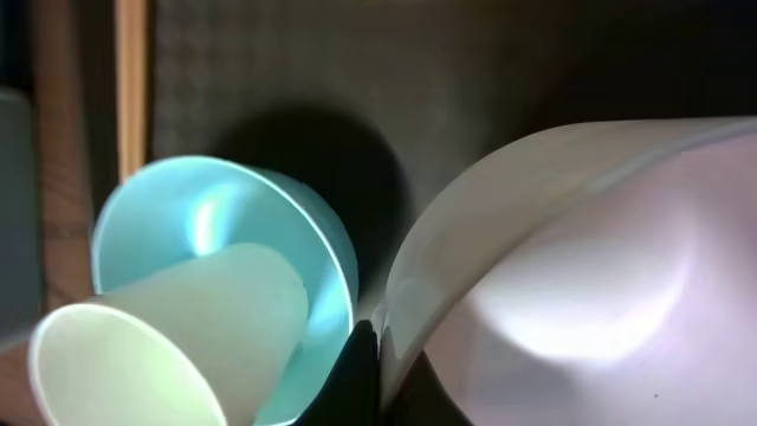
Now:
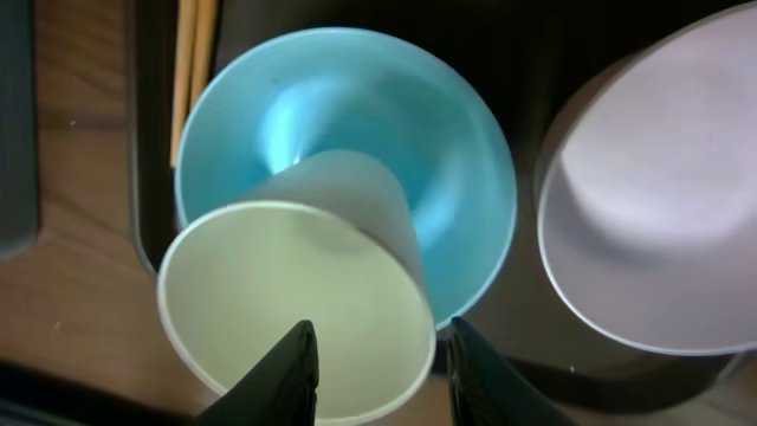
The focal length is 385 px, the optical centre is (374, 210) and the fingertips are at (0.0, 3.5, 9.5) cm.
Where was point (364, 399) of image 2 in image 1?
out of view
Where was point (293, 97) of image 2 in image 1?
[208, 200]
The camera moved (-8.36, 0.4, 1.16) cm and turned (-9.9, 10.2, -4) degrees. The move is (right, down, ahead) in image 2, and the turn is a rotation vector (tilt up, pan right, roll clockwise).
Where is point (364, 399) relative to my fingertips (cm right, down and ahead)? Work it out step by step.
Same point in image 1: out of view, so can't triangulate
Estimated depth: about 11.2 cm
Right of the camera = (x - centre x) * depth / focal length = (364 - 374) * 11.2 / 385 = -0.3 cm
Down from the camera = (y - centre y) * depth / focal length = (399 - 210) * 11.2 / 385 = 5.5 cm
Offset = (right, down, depth) - fingertips = (-0.3, 5.5, 11.2) - (0.0, 3.5, 9.5) = (-0.3, 2.0, 1.7) cm
Between the fingers? no
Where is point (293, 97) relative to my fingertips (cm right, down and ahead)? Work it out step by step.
Same point in image 1: (208, 200)
Lens distortion: small
With the camera's turn undone = (208, 200) rotated by (9.9, -10.2, 4) degrees = (117, 112)
Disparity in x = 117 - 293 = -176 px
Pixels from centre = 117 - 374 = -257 px
Depth = (focal length * move right - pixels from centre * move ahead) / disparity = (385 * (-8.36) - (-257) * 1.16) / (-176) = (-3218.6 - (-298.12)) / (-176) = -2920.48 / (-176) = 16.6 cm
Right of the camera = (x - centre x) * depth / focal length = (293 - 374) * 16.6 / 385 = -3.5 cm
Down from the camera = (y - centre y) * depth / focal length = (97 - 210) * 16.6 / 385 = -4.9 cm
Offset = (right, down, depth) - fingertips = (-3.5, -4.9, 16.6) - (0.0, 3.5, 9.5) = (-3.5, -8.4, 7.1) cm
Between the fingers? no
